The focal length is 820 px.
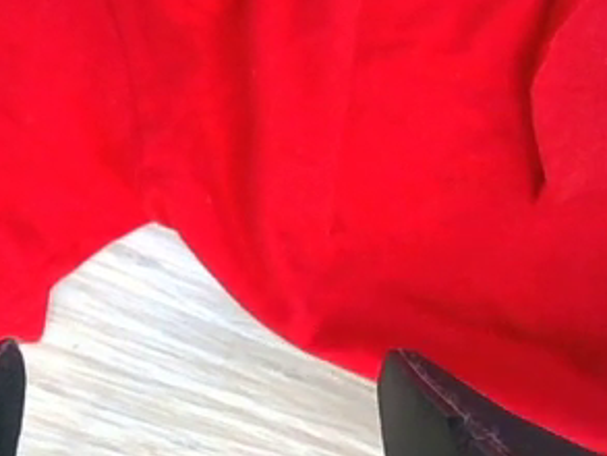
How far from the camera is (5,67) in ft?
0.877

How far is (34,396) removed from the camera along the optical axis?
328mm

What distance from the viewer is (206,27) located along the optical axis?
0.934ft

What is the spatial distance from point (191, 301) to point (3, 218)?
0.086 metres

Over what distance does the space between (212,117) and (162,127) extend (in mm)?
18

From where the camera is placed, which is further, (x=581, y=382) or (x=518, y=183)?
(x=581, y=382)

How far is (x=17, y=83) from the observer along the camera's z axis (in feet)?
0.889

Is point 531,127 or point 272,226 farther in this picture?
point 531,127

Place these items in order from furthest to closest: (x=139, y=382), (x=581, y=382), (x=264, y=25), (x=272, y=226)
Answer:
(x=581, y=382) > (x=139, y=382) > (x=272, y=226) > (x=264, y=25)

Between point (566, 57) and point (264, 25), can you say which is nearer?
point (264, 25)

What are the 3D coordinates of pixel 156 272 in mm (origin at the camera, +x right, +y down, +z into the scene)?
(-59, 18, 323)

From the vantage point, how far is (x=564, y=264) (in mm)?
388

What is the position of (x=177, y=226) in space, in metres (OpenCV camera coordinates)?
(-0.049, 0.000, 0.310)

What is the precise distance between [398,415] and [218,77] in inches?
7.21

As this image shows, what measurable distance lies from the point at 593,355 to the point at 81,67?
0.931 feet

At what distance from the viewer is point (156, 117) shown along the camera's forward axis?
0.293 metres

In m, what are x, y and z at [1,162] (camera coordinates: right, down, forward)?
(-0.107, -0.023, 0.279)

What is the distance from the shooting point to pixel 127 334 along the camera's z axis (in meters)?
0.330

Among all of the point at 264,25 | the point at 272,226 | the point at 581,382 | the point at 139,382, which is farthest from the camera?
the point at 581,382

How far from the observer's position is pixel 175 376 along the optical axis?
1.136ft

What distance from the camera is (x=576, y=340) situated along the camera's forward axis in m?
0.406

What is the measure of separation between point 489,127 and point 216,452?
0.188 metres
